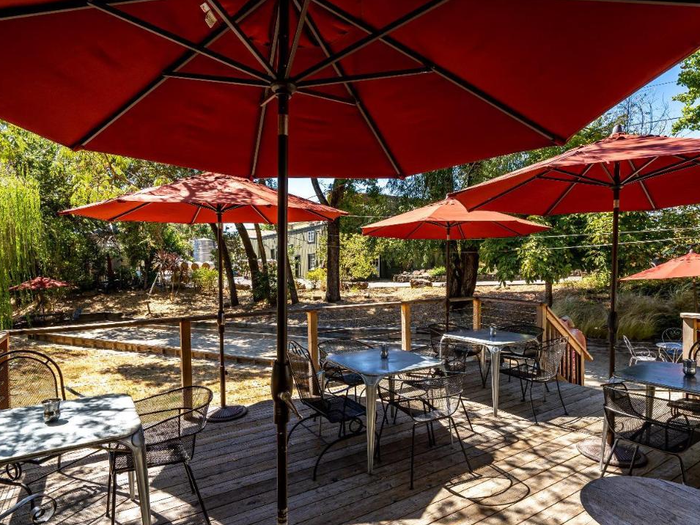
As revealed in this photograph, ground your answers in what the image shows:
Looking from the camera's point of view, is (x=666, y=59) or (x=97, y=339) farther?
(x=97, y=339)

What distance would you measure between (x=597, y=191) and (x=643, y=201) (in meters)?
0.47

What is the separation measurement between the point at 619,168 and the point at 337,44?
9.41 feet

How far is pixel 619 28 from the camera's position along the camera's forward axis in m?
1.62

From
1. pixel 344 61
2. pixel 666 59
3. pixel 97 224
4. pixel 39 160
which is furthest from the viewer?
pixel 97 224

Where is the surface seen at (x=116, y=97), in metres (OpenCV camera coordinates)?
(-1.17, -0.83, 2.12)

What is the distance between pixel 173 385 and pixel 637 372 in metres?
8.02

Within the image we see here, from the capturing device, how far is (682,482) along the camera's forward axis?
3195 millimetres

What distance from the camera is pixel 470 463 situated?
3.63 m

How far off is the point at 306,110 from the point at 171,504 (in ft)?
9.58

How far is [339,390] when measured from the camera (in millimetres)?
5569

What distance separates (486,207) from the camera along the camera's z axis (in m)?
4.50

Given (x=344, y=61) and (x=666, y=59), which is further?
(x=344, y=61)

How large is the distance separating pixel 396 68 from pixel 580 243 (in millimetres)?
12634

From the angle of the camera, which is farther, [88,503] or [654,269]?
[654,269]

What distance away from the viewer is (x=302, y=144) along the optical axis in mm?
2858

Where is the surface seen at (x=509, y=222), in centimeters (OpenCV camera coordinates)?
(221, -55, 584)

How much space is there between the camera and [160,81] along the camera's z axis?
207 centimetres

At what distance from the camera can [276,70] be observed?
5.91ft

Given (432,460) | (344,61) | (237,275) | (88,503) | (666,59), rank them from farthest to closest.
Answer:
(237,275) > (432,460) > (88,503) > (344,61) > (666,59)

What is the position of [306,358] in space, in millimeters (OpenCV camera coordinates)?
(-425, 934, 4029)

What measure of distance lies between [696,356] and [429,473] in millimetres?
4186

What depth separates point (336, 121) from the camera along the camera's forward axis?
2648 mm
